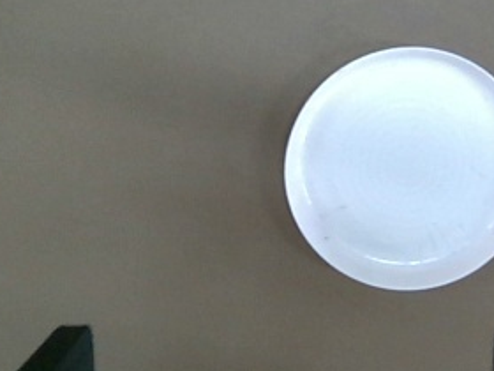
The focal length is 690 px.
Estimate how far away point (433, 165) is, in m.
0.521
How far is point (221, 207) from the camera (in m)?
0.525
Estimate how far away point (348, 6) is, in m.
0.506
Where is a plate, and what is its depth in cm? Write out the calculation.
Pixel: (408, 152)
Edge pixels: (409, 48), (409, 288)
Size in the image = 288 − 48 = 240 px
Actual size ≈ 18.3 cm
Distance = focal length × actual size ÷ size in the image = 690 × 18.3 ÷ 240 = 52.6 cm
